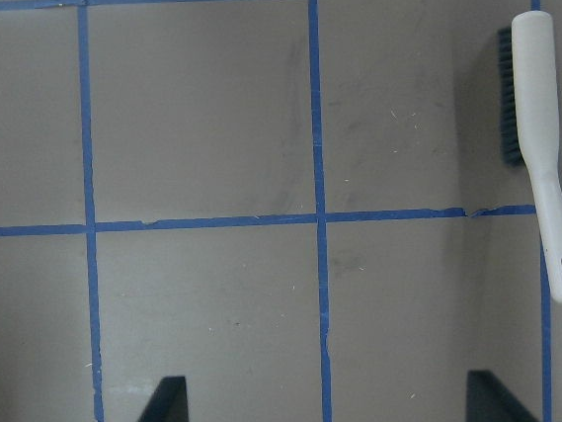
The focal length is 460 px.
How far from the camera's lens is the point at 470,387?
14.0 centimetres

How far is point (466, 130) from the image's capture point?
1.582 feet

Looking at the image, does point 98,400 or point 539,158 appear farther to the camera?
point 98,400

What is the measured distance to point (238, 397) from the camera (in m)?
0.491

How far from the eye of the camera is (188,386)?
49.2cm

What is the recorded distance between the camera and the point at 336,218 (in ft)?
1.596

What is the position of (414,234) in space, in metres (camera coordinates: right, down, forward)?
(0.143, 0.025, 0.485)

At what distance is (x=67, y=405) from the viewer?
49.4 cm

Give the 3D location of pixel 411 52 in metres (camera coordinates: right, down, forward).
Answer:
(0.138, -0.168, 0.481)

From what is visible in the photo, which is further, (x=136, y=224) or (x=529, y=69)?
(x=136, y=224)

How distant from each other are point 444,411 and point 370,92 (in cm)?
35.3

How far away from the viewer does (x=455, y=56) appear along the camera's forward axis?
0.481m

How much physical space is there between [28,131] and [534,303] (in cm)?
57.1

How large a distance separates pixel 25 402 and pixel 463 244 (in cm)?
50.1

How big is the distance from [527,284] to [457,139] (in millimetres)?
173

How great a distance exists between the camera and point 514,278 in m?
0.484

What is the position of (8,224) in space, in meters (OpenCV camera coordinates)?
(-0.289, 0.015, 0.491)

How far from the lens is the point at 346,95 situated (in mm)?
484

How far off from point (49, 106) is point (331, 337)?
1.268 ft

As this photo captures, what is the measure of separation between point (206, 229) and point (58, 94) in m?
0.211

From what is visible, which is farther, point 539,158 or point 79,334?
point 79,334
